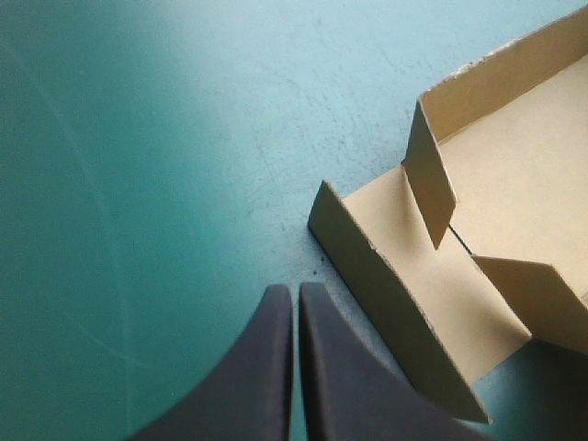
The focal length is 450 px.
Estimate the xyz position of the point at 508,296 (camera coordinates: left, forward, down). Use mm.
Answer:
(-168, 354, 76)

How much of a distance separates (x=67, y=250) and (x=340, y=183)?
24.9 cm

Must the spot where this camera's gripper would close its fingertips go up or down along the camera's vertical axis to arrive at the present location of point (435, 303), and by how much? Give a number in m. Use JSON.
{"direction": "down", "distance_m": 0.057}

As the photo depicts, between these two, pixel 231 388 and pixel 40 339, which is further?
pixel 40 339

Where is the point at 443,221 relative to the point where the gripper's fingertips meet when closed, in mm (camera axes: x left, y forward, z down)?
(-115, 229, -13)

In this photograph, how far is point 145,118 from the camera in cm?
44.4

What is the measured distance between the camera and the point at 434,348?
29.5 cm

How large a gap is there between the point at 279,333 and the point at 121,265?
0.338 metres

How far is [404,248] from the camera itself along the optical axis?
1.306 feet

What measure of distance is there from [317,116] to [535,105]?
0.212m

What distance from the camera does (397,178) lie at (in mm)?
421

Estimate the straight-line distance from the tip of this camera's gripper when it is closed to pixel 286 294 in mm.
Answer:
15

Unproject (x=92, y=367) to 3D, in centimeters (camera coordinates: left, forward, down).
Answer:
(15.8, 36.6, 13.6)

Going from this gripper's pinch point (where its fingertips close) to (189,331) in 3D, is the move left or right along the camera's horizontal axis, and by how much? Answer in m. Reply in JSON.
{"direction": "left", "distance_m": 0.085}

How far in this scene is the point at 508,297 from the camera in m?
0.354

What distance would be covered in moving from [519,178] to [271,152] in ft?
0.754

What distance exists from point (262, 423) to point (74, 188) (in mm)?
408

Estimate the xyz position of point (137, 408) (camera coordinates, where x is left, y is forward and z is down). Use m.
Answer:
(0.119, 0.357, 0.164)

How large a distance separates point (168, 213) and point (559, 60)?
39.0 centimetres

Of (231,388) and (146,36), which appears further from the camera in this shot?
(146,36)

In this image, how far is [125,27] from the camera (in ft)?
1.584

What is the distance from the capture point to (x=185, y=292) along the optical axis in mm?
386

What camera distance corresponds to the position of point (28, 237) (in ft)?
1.320

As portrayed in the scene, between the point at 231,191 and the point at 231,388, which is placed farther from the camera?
the point at 231,191

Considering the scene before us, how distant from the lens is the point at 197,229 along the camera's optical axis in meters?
0.406
